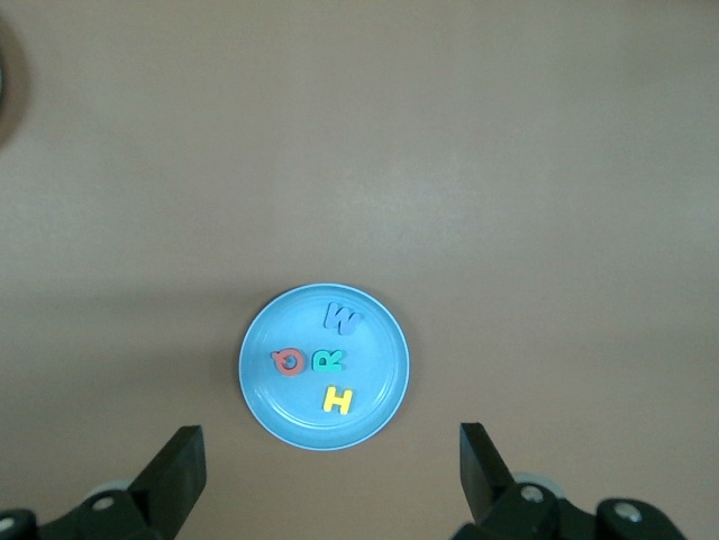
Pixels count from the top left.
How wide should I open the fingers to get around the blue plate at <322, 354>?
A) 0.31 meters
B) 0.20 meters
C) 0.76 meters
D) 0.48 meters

B) 0.20 meters

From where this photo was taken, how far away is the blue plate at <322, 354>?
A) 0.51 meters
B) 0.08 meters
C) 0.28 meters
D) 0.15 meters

A) 0.51 meters

